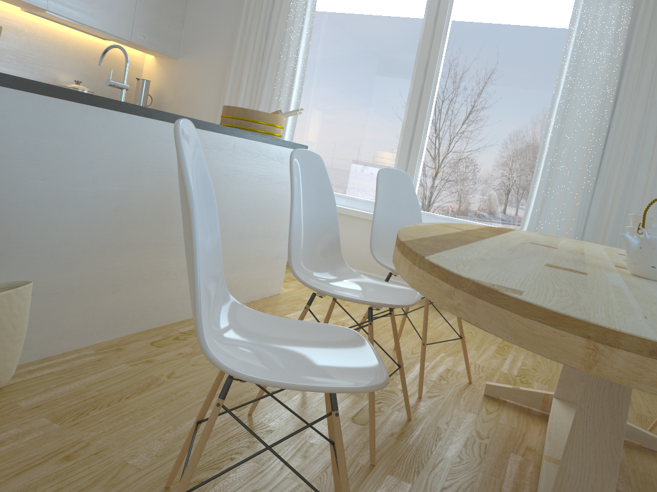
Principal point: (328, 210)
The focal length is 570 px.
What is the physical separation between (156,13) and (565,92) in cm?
337

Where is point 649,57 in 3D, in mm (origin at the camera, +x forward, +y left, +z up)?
(3621, -2048, 976)

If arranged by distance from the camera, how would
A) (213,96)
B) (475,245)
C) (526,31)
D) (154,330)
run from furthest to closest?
(213,96) → (526,31) → (154,330) → (475,245)

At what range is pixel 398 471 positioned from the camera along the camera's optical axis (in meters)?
1.70

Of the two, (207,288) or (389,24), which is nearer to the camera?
(207,288)

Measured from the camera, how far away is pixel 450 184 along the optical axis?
430 centimetres

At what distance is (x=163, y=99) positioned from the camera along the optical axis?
5290mm

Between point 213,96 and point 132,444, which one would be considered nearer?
point 132,444

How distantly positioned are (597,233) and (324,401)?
97.3 inches

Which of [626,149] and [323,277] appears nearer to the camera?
[323,277]

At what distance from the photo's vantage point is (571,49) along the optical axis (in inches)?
150

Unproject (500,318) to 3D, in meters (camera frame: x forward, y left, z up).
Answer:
(0.84, -0.26, -0.16)

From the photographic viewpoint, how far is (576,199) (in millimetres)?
3744

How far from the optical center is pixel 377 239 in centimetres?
258

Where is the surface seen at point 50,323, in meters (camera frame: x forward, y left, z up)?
(2.01, 0.99, -0.40)

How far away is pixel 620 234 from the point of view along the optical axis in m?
1.46

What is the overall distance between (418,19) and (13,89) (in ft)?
11.0

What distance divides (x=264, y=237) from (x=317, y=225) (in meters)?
1.24

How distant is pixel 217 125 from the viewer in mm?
2659

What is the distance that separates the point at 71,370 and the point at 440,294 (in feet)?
4.97

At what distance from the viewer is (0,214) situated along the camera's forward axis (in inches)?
69.1

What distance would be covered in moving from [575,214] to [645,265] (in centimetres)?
244

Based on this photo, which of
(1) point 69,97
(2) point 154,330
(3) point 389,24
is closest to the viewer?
(1) point 69,97
